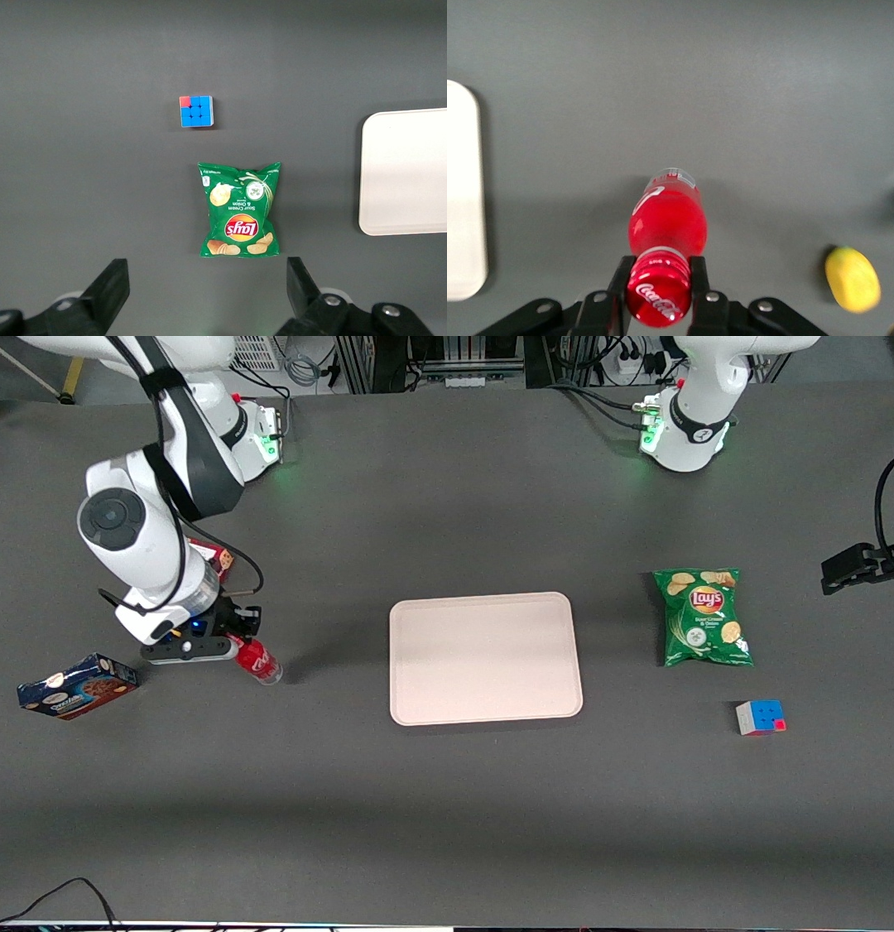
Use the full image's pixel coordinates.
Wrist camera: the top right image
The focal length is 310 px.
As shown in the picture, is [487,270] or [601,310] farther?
[487,270]

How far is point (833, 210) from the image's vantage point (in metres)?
0.39

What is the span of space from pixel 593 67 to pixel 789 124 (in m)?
0.25

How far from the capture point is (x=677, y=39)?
1.194 feet

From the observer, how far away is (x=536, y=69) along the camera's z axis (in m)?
0.36

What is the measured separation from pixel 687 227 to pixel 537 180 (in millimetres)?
265

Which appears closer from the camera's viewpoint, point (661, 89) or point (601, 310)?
point (601, 310)

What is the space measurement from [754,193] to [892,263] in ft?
0.72

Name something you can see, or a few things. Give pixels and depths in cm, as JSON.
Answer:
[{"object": "yellow lemon", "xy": [853, 279], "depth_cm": 35.7}, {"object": "bottle", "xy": [667, 220], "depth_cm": 17.9}]

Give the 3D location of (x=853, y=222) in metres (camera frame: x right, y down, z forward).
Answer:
(0.244, 0.072, 0.397)

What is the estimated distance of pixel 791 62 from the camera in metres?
0.37

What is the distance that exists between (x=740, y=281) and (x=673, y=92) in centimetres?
26.0

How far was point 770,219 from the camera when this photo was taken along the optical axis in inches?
15.50

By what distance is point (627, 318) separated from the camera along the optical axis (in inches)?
5.09

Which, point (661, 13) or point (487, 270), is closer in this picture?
point (661, 13)

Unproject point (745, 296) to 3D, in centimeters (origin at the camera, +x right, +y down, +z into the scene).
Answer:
(10.0, 17.3, 40.6)

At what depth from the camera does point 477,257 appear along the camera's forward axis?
1.265ft

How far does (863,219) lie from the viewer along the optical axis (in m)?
0.40
